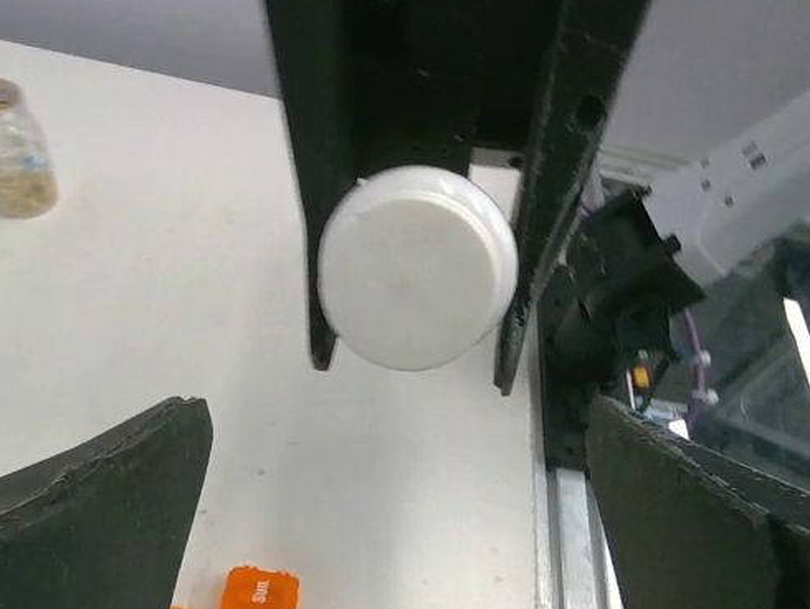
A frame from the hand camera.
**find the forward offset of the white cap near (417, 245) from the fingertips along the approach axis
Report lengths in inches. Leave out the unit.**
0.8

